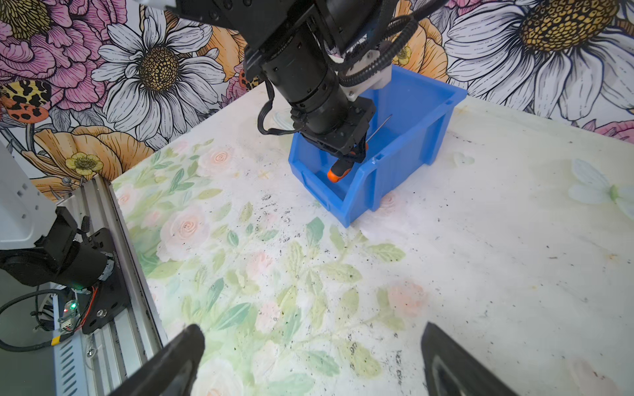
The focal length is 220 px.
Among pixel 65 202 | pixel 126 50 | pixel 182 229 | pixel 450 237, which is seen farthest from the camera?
pixel 65 202

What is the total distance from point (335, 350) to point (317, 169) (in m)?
0.285

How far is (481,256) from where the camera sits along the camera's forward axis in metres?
0.302

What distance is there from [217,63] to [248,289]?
617mm

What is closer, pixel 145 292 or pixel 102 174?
pixel 145 292

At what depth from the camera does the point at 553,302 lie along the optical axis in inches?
10.27

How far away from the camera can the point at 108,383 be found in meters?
0.304

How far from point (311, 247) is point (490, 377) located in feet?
0.981

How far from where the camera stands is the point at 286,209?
0.407 meters

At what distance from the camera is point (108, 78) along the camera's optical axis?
1.684 feet

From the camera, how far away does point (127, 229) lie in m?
0.460

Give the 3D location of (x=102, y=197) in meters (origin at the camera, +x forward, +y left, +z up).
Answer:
(0.534, 0.503, 0.025)

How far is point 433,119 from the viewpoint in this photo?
301 millimetres

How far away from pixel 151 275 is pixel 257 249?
0.639ft

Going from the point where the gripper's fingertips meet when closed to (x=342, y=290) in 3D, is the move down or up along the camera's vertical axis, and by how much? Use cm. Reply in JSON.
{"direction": "down", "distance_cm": 5.8}

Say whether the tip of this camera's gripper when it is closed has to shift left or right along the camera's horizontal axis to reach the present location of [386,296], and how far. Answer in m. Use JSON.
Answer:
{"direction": "right", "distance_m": 0.102}

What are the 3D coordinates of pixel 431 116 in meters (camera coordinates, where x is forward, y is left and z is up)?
(0.302, -0.165, 0.116)

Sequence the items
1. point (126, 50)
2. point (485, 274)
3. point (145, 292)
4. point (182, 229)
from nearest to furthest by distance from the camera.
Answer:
point (485, 274) → point (145, 292) → point (182, 229) → point (126, 50)

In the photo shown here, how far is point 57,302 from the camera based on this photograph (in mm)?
380

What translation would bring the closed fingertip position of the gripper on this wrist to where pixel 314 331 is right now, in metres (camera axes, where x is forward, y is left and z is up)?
(0.197, -0.006, -0.101)

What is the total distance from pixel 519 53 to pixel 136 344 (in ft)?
2.567

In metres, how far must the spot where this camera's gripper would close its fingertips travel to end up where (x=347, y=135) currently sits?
0.217

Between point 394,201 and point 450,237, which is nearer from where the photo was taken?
point 450,237

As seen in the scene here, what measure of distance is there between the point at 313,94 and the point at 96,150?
64.2cm

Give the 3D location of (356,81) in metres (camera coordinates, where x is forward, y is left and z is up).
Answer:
(0.225, -0.046, 0.121)

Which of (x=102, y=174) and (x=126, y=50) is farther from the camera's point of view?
(x=102, y=174)

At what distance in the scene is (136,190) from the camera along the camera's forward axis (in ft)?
1.706
